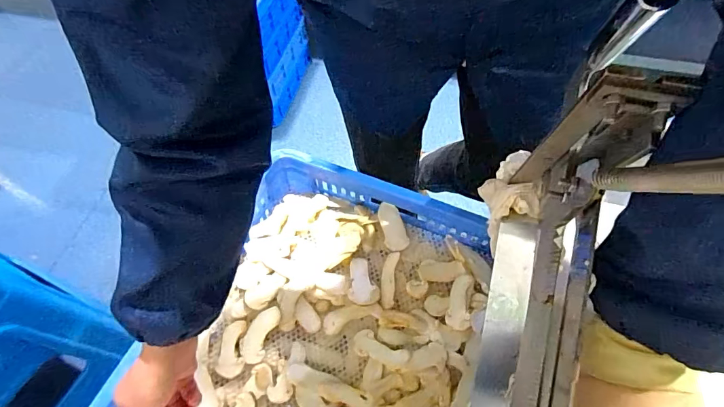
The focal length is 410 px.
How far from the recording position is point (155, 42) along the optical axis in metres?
0.247

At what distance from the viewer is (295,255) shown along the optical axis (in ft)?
1.898

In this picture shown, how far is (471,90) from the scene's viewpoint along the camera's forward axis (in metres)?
0.541

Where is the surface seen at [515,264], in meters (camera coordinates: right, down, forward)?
(0.157, 0.063, 0.414)

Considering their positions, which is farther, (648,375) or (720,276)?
(648,375)

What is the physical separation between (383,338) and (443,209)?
0.634 ft

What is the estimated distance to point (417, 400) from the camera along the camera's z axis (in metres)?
0.479

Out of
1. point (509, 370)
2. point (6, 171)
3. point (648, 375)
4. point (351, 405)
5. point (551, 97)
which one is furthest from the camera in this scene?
point (6, 171)

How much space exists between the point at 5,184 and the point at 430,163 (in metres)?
1.503

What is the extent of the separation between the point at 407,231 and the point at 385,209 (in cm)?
4.5

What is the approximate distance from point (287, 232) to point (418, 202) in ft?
0.639

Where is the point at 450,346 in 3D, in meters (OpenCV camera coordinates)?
(0.113, 0.182, 0.511)

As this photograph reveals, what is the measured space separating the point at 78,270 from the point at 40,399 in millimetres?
629

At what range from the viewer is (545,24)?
0.440 m

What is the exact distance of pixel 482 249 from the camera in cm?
56.9

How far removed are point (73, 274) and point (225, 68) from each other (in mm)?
1247

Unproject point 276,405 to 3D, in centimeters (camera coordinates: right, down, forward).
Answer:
(-10.3, 24.7, 48.6)

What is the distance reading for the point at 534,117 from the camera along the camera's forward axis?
1.931 ft

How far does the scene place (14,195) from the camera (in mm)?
1414

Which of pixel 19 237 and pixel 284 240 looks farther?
pixel 19 237

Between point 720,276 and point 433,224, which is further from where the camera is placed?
point 433,224

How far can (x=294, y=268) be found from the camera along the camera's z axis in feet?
1.848

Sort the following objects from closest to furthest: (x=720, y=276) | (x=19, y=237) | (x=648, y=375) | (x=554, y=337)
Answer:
1. (x=720, y=276)
2. (x=648, y=375)
3. (x=554, y=337)
4. (x=19, y=237)
